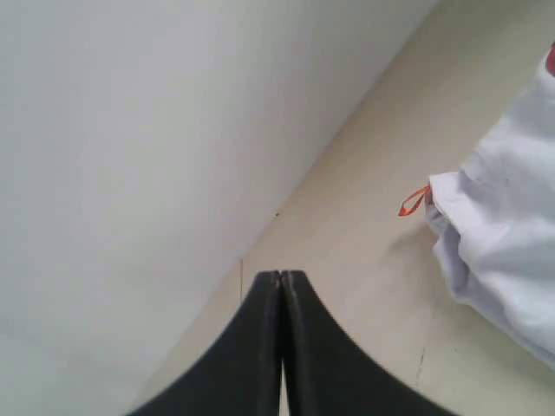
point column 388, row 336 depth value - 36.8 cm
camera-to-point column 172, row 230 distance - 70.9 cm
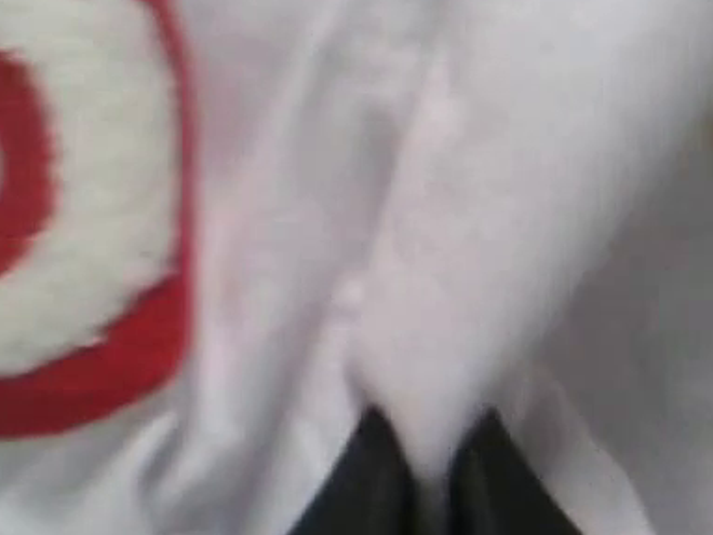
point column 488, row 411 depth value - 11.7 cm
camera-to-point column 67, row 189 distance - 15.3 cm
